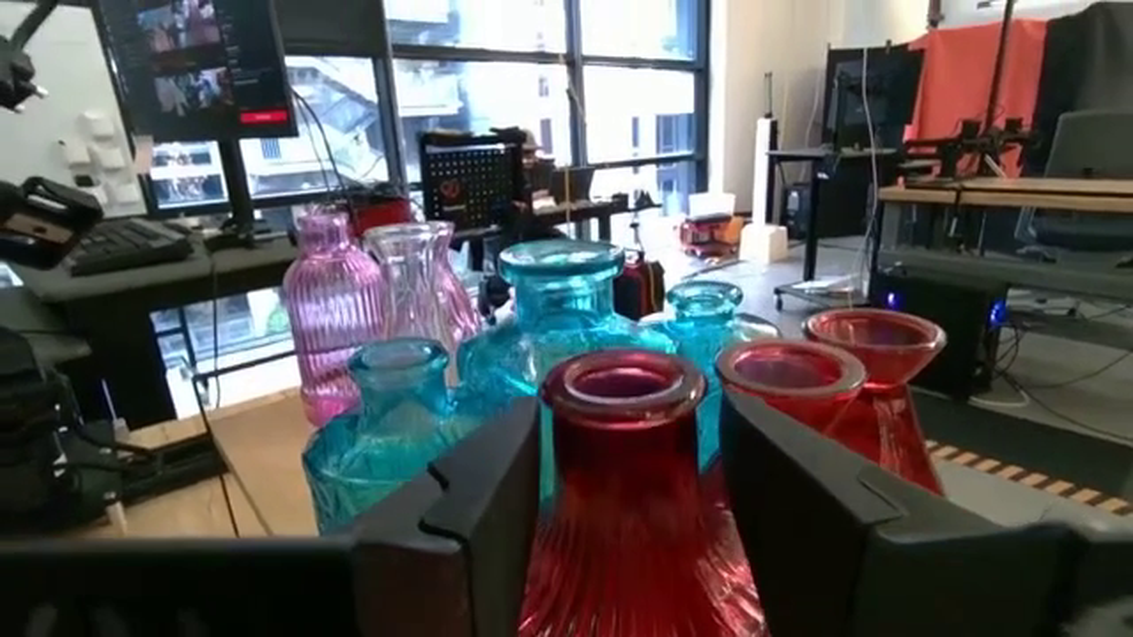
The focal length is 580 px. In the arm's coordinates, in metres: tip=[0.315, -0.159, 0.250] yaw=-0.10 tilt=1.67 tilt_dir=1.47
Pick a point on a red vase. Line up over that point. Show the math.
Red vase: pixel (639, 574)
Spot straight below the gripper: (634, 417)
Error right in the picture ~ -0.001 m
Error up in the picture ~ -0.018 m
Picture right, in the arm's axes = (cos(yaw), sin(yaw)) = (cos(-0.10), sin(-0.10)) = (0.995, -0.100)
Picture up, in the arm's axes = (-sin(yaw), cos(yaw)) = (0.100, 0.995)
Move = error right * picture right + error up * picture up = -0.001 * (0.995, -0.100) + (-0.018) * (0.100, 0.995) = (-0.003, -0.018) m
New position = tip + move = (0.315, -0.159) + (-0.003, -0.018) = (0.312, -0.177) m
Distance to move = sqrt((-0.003)**2 + (-0.018)**2) = 0.018 m
Lined up before moving (within 0.02 m)? 0.018 < 0.02, so yes
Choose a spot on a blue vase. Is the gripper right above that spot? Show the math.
Blue vase: pixel (379, 443)
Spot straight below the gripper: (634, 417)
Error right in the picture ~ -0.070 m
Error up in the picture ~ 0.051 m (as if seen from straight overhead; perspective puts the point's pixel below the landing spot)
Picture right, in the arm's axes = (cos(yaw), sin(yaw)) = (cos(-0.10), sin(-0.10)) = (0.995, -0.100)
Picture up, in the arm's axes = (-sin(yaw), cos(yaw)) = (0.100, 0.995)
Move = error right * picture right + error up * picture up = -0.070 * (0.995, -0.100) + 0.051 * (0.100, 0.995) = (-0.065, 0.058) m
New position = tip + move = (0.315, -0.159) + (-0.065, 0.058) = (0.250, -0.101) m
Distance to move = sqrt((-0.065)**2 + 0.058**2) = 0.087 m
Lined up (within 0.02 m)? 0.087 >= 0.02, so no
